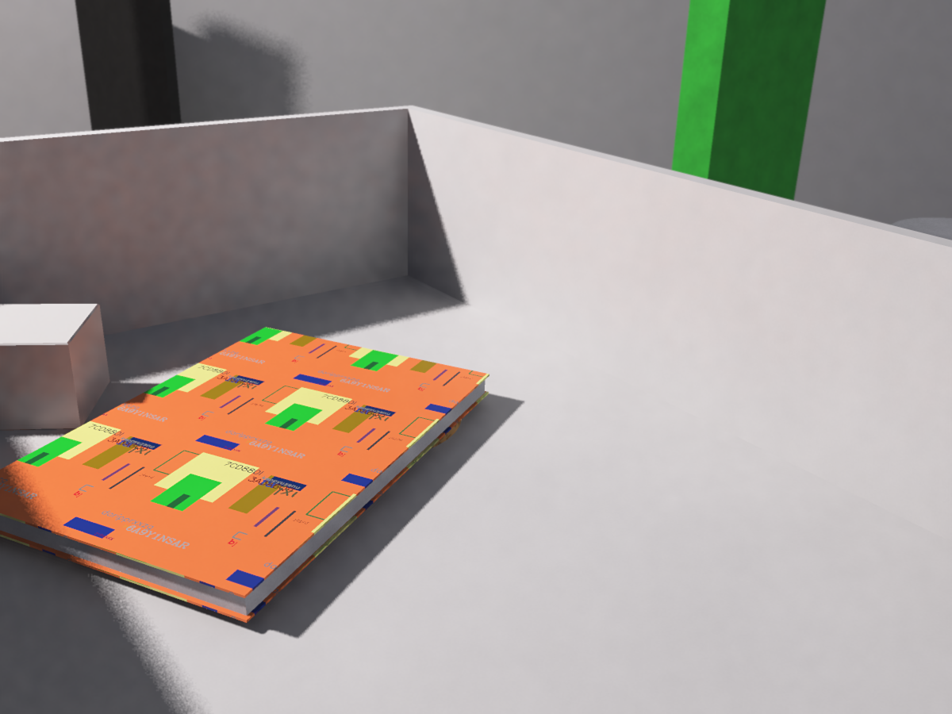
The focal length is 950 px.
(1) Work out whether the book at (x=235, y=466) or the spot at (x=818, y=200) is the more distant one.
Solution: The spot at (x=818, y=200).
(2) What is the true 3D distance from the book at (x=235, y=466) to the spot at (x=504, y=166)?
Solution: Around 26.1 cm.
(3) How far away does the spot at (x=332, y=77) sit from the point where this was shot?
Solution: Around 348.2 cm.
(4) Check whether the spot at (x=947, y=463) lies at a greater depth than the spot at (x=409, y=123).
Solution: Nope.
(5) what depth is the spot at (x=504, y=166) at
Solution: Around 56.8 cm.
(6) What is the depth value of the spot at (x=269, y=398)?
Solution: Around 45.7 cm.
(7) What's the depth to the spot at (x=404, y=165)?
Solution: Around 65.0 cm.
